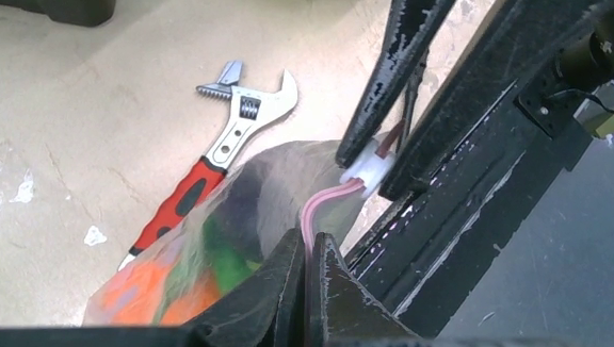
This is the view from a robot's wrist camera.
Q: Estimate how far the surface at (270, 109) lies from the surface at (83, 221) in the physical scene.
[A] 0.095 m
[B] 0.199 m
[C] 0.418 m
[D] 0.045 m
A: [B]
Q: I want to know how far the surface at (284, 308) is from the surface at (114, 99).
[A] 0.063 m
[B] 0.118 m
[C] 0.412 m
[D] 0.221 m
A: [C]
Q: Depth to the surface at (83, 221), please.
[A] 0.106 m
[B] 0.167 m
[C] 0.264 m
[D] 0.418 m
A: [D]
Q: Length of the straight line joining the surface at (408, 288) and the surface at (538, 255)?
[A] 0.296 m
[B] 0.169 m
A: [B]
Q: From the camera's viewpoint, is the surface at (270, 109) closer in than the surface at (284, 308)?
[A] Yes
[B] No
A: [B]
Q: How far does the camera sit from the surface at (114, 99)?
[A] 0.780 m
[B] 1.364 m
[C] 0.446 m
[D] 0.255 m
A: [C]
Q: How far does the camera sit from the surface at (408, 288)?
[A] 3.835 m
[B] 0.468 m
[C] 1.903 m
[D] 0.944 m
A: [B]
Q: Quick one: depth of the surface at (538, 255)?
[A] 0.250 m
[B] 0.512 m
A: [B]
